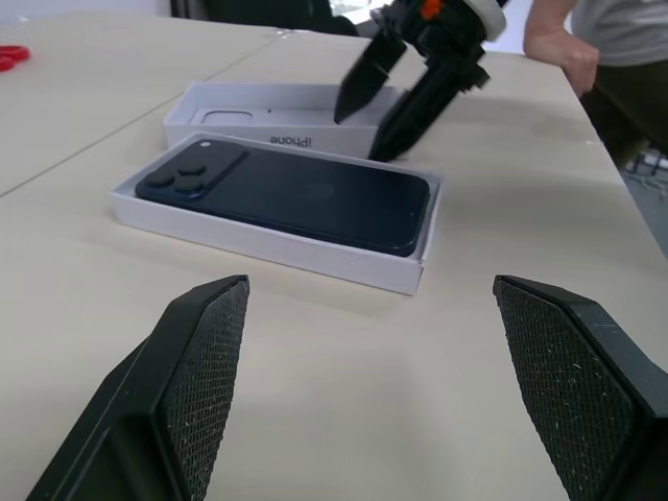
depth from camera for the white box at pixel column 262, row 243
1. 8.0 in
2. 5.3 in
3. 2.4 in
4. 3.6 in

1.

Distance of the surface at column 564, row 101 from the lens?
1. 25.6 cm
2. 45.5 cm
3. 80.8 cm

2.

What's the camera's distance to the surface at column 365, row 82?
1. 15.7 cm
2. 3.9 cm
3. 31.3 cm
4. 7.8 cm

3.

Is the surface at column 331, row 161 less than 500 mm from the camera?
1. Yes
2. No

1.

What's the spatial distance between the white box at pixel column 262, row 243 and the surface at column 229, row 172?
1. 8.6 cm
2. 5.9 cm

2.

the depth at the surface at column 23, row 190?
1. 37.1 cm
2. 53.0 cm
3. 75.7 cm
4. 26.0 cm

4.

